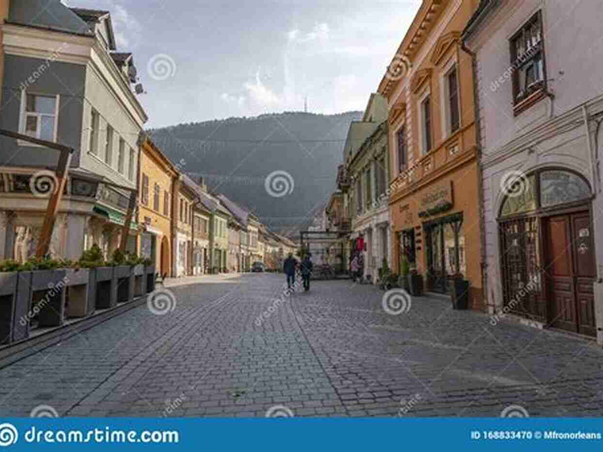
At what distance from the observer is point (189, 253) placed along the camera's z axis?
3801 cm

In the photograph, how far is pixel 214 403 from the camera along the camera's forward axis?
4.10 metres

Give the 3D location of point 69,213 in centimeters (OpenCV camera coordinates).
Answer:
(-780, -42, 1430)

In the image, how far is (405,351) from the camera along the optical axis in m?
6.22

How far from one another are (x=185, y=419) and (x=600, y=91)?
23.7ft

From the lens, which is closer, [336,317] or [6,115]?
[336,317]

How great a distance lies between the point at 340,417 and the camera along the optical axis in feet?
12.1

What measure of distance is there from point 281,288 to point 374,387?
657 inches

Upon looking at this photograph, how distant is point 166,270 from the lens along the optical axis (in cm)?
3146

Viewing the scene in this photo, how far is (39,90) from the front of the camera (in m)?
14.3

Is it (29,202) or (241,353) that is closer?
(241,353)

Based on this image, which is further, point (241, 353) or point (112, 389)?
point (241, 353)

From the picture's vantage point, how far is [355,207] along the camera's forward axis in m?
29.5

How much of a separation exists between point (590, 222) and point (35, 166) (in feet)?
49.3

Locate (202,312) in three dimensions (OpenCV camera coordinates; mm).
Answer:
(-2612, 2269, 11174)

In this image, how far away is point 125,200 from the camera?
19.3m

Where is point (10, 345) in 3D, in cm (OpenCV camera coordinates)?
(-401, 165, 587)

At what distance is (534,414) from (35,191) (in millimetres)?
14832

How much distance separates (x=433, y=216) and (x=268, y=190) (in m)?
64.8

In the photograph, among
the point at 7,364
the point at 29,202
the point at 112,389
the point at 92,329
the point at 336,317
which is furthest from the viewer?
the point at 29,202

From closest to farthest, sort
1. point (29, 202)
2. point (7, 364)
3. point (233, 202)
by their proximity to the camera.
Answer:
1. point (7, 364)
2. point (29, 202)
3. point (233, 202)

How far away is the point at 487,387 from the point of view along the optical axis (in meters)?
4.49

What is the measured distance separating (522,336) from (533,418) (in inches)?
163
